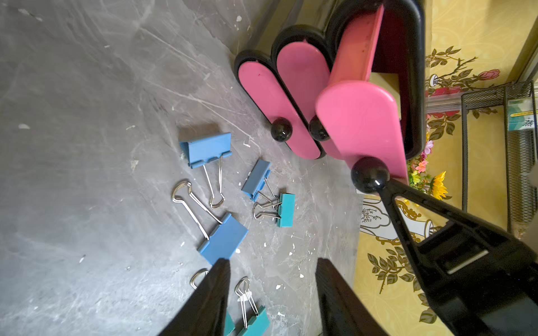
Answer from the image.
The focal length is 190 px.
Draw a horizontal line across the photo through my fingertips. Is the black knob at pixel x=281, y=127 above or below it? Above
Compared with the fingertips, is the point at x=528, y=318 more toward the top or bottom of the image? Bottom
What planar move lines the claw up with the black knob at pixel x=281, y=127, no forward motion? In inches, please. Right by 0.6 inches; up by 0.6 inches
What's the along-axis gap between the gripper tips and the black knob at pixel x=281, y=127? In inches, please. 7.0 inches
